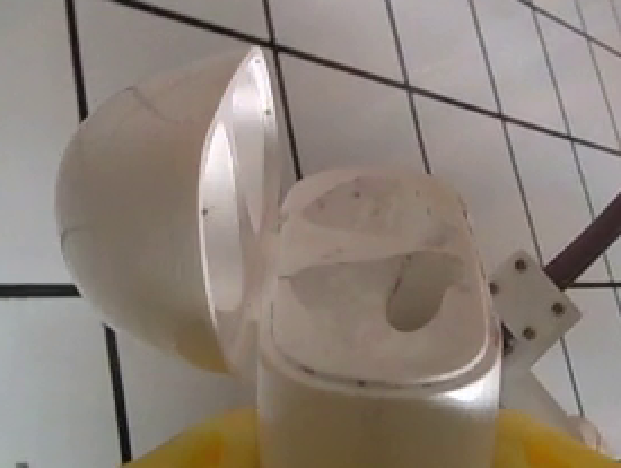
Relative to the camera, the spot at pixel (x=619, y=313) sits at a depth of 56 cm.
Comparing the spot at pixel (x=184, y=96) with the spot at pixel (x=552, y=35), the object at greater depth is the spot at pixel (x=552, y=35).
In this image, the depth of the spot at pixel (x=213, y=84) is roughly 8 cm.
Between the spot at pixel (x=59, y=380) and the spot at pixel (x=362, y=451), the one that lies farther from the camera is the spot at pixel (x=59, y=380).
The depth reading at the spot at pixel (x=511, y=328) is 21 cm.
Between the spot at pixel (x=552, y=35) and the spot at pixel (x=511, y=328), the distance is 47 cm.
